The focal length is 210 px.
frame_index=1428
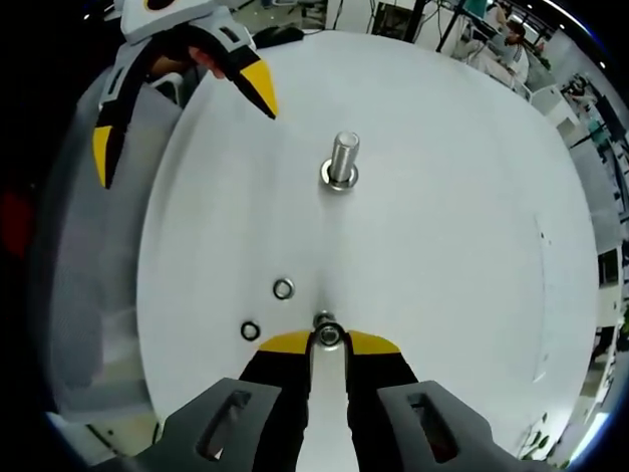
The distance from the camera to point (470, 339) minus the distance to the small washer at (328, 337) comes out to 0.047 m.
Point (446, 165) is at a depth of 0.219 m.
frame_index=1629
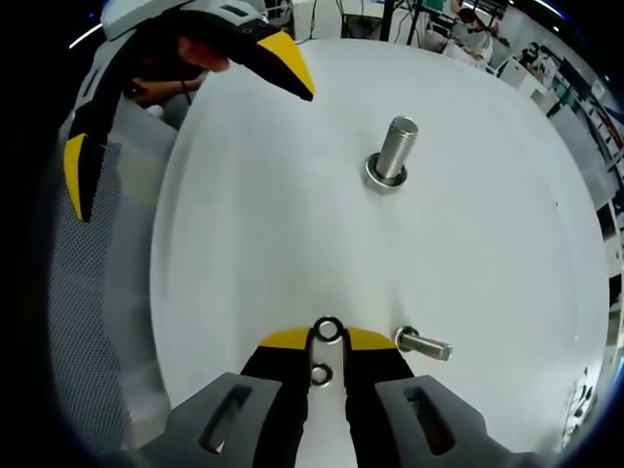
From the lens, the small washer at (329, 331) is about 0.126 m away.
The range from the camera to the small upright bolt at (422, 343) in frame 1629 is 0.098 m.
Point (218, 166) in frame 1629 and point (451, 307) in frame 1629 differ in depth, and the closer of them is point (451, 307) in frame 1629.
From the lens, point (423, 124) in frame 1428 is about 0.236 m away.
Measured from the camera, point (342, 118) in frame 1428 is 0.232 m away.
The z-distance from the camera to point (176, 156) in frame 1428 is 0.221 m.
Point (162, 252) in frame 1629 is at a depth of 0.155 m.
